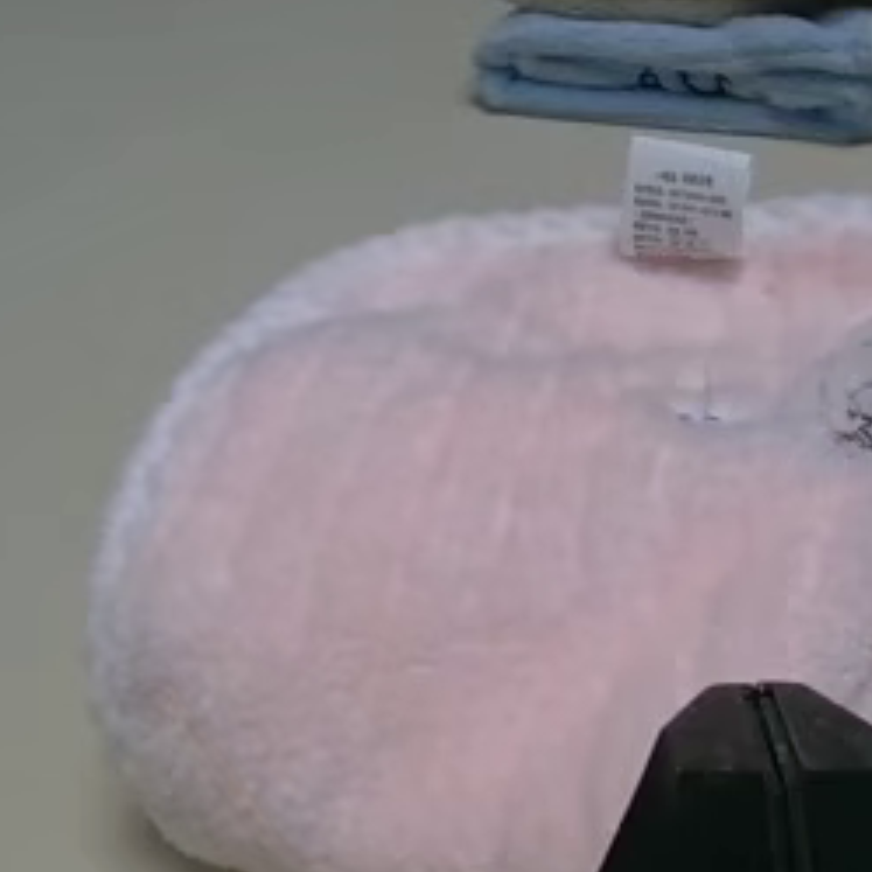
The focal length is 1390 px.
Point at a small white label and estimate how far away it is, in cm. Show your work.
Pixel: (684, 187)
Edges: (629, 196), (744, 206)
Size in pixels = sqrt((744 - 629)^2 + (206 - 196)^2) = 115 px
True size: about 2.3 cm
Depth = focal length * true size / size in pixels = 1390 * 2.3 / 115 = 27.8 cm
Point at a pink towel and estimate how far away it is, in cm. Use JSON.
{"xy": [499, 485], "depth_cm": 22.2}
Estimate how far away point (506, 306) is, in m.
0.269
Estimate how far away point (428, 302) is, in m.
0.270
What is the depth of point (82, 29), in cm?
62.6
